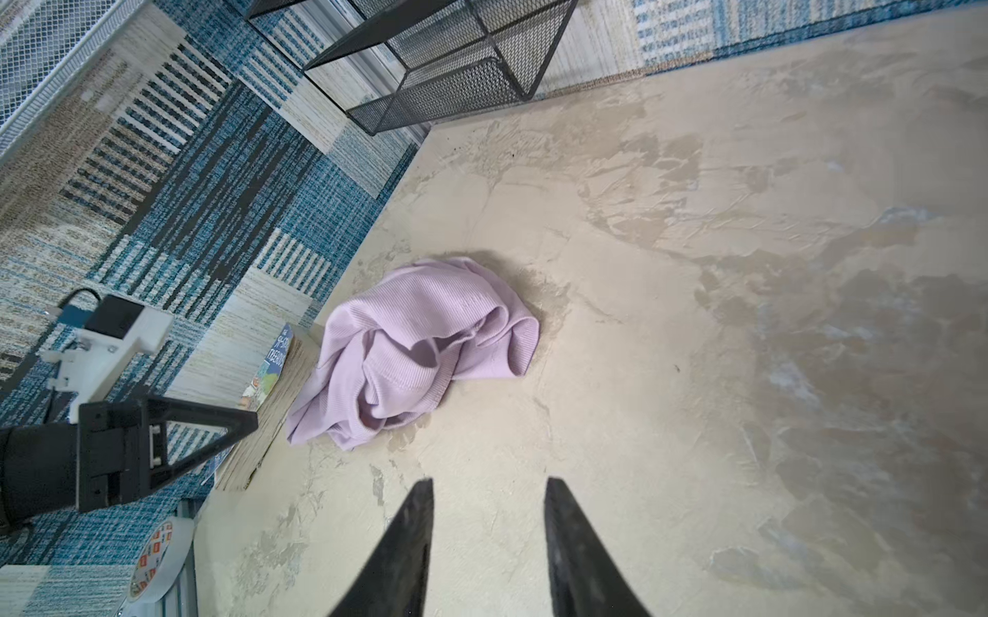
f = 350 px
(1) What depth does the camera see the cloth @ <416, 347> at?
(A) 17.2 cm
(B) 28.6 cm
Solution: B
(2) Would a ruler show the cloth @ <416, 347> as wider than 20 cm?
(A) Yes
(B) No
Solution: B
